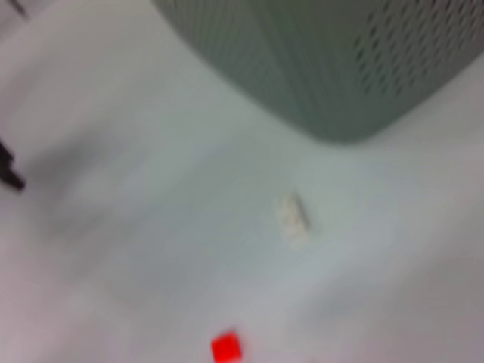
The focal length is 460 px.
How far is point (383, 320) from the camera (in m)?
0.27
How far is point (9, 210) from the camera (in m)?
0.44
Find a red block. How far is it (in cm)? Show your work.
Position in the image: (225, 349)
Opposite edges: (210, 346), (240, 346)
Apparent size = 240 - 210 = 30 px
Real size ≈ 2.0 cm
Depth = focal length · real size / apparent size = 460 · 2.0 / 30 = 30.7 cm
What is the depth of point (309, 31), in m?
0.24
